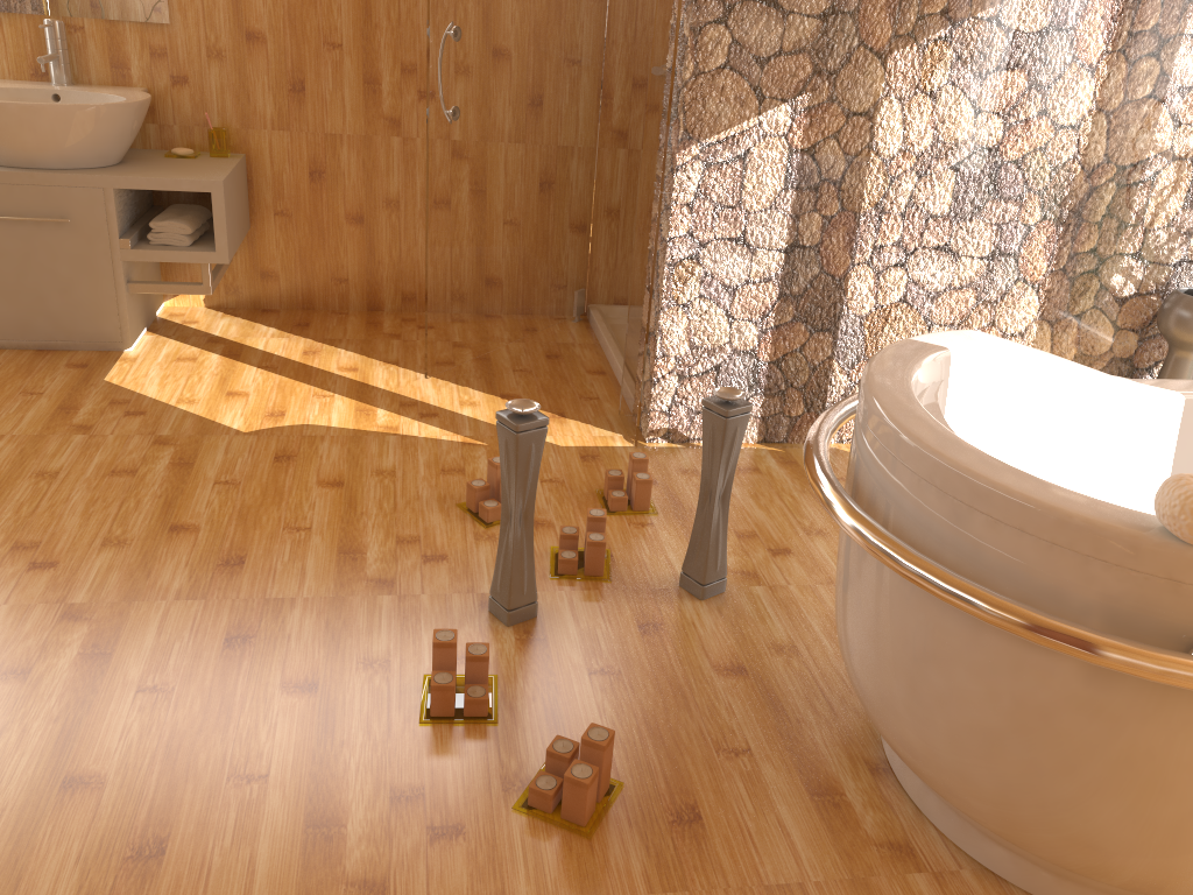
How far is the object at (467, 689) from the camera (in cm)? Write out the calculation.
Edge pixels: (453, 629), (453, 722)
True size ≈ 17.2 cm
Apparent size = 722 − 629 = 93 px
Focal length ≈ 1030 px
Depth = focal length × true size / apparent size = 1030 × 17.2 / 93 = 190.5 cm
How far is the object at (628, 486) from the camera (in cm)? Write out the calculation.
Edge pixels: (634, 451), (634, 512)
True size ≈ 15.9 cm
Apparent size = 512 − 451 = 61 px
Depth = focal length × true size / apparent size = 1030 × 15.9 / 61 = 268.5 cm
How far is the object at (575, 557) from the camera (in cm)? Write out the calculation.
Edge pixels: (589, 510), (589, 580)
True size ≈ 16.0 cm
Apparent size = 580 − 510 = 70 px
Depth = focal length × true size / apparent size = 1030 × 16.0 / 70 = 235.4 cm
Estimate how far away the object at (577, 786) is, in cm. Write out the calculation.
Edge pixels: (607, 727), (553, 822)
True size ≈ 17.9 cm
Apparent size = √((607 − 553)² + (822 − 727)²) = 109 px
Depth = focal length × true size / apparent size = 1030 × 17.9 / 109 = 169.1 cm
